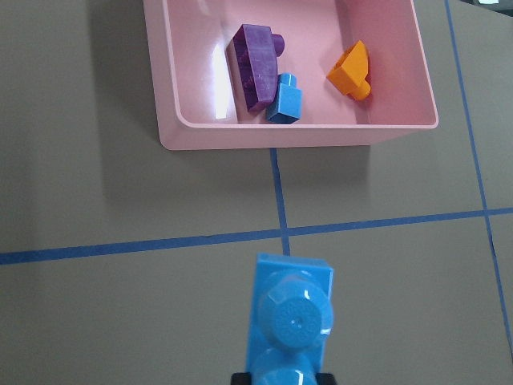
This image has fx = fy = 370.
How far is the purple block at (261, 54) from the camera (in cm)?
43.5
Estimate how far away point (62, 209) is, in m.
0.345
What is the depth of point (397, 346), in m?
0.492
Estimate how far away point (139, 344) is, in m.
0.354
